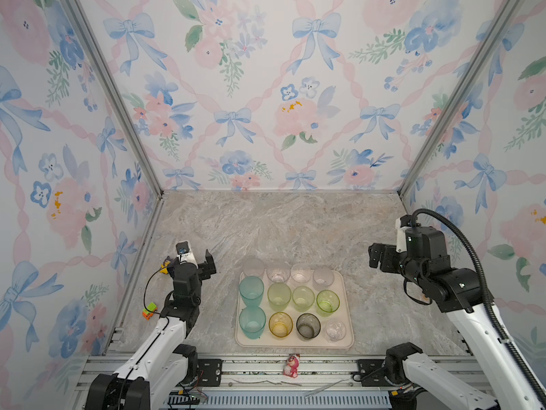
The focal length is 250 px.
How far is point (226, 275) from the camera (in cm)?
96.4
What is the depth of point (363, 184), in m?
1.27
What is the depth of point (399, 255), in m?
0.61
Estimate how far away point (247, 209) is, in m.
1.18
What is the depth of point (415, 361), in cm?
62.0
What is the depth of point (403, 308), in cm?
89.1
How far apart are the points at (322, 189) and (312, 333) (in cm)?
70.9
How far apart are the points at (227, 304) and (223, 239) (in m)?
0.28
